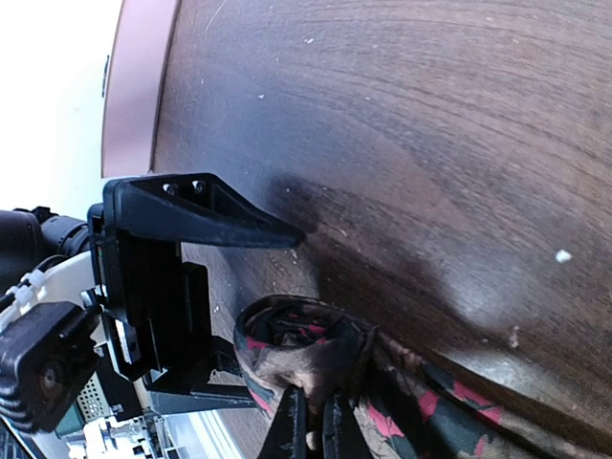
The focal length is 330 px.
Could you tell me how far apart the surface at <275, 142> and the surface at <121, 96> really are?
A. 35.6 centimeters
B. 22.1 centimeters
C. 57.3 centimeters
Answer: A. 35.6 centimeters
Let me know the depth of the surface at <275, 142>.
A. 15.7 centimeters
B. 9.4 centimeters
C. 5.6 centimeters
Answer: A. 15.7 centimeters
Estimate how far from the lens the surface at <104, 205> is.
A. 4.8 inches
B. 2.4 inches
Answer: A. 4.8 inches
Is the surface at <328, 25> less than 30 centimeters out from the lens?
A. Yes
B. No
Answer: A. Yes
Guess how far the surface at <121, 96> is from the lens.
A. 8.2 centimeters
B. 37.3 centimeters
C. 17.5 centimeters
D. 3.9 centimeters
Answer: B. 37.3 centimeters
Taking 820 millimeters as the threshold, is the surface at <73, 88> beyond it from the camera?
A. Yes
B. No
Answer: B. No
